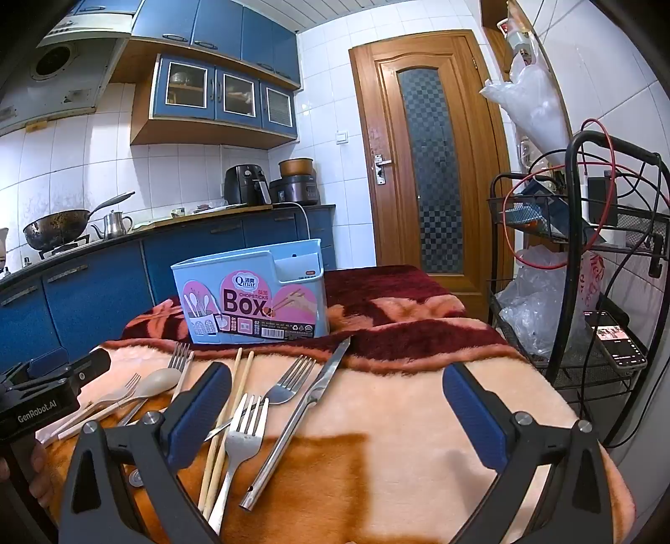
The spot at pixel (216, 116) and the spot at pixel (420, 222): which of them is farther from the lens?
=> The spot at pixel (420, 222) is further away.
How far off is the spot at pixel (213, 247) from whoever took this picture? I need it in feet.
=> The camera is 3.0 feet from the spot at pixel (213, 247).
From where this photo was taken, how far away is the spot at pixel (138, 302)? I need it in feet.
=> Estimated at 2.1 feet.
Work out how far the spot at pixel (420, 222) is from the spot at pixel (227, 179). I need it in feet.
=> About 3.7 feet.
